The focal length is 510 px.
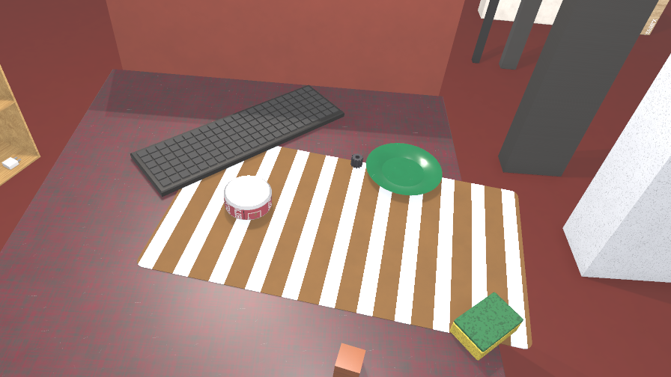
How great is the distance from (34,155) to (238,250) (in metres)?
1.729

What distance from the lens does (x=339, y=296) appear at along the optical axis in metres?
0.800

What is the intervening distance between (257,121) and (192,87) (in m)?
0.209

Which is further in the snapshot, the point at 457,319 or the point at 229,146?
the point at 229,146

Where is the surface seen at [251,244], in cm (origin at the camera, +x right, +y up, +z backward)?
(-14.1, -9.6, -85.7)

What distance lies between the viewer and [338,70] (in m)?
1.267

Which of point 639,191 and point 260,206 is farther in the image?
point 639,191

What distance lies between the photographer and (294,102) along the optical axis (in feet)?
3.700

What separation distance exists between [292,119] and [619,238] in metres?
1.327

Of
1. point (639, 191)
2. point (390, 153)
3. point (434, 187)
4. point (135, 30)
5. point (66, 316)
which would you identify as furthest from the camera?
point (639, 191)

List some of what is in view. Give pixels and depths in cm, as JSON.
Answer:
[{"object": "can", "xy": [248, 197], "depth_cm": 88.5}, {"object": "sponge", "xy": [486, 325], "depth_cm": 74.8}, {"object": "cube", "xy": [349, 361], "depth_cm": 68.8}, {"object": "plate", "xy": [404, 169], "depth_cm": 101.8}]

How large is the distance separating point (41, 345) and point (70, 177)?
1.113 feet

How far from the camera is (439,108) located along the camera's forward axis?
3.898ft

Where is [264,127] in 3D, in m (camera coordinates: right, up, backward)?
(-0.148, 0.128, -1.059)

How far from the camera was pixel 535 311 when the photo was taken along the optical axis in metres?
1.812

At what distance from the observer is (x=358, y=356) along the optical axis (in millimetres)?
695

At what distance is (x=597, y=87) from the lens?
1.995 m

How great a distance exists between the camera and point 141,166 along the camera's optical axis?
3.113 ft
